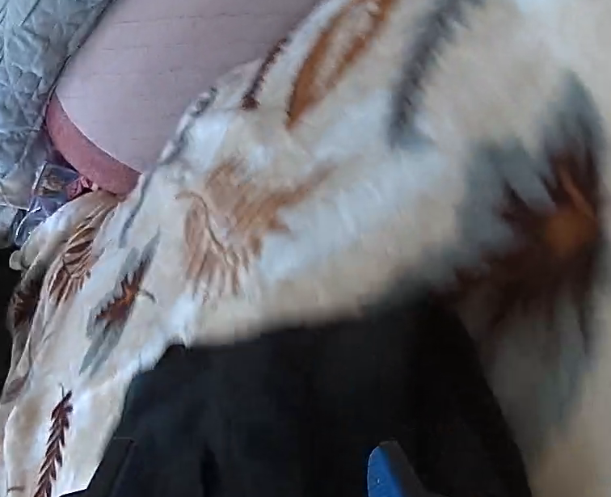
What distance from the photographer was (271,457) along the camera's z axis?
0.169 meters

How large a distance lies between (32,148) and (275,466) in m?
0.684

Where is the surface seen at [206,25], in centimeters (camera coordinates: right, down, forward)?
(-10.4, -25.5, 51.4)

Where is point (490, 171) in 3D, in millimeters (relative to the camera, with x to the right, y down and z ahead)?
(83, -36, 212)

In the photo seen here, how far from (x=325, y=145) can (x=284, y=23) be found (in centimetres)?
26.2

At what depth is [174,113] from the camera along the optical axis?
0.590 metres

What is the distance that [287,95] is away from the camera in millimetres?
398

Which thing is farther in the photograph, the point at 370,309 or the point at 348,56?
the point at 348,56

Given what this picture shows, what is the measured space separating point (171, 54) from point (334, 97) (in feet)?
0.951

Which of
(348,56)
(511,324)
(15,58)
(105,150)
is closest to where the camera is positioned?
(511,324)

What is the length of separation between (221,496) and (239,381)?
47 millimetres

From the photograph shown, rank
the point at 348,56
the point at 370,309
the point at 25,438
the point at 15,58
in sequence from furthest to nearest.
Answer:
1. the point at 15,58
2. the point at 25,438
3. the point at 348,56
4. the point at 370,309

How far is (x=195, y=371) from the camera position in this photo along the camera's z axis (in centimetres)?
22.3

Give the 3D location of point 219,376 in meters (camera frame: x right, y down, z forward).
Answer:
(-0.036, 0.053, 0.202)

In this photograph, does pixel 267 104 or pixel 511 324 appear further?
pixel 267 104

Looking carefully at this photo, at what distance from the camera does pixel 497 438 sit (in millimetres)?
148

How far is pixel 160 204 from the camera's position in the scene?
0.485m

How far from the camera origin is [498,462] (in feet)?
0.461

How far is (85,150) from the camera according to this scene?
64.4 cm

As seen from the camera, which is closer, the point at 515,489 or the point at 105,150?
the point at 515,489

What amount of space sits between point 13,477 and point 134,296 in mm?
260

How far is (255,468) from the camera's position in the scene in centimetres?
17.1

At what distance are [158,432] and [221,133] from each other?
1.003 ft
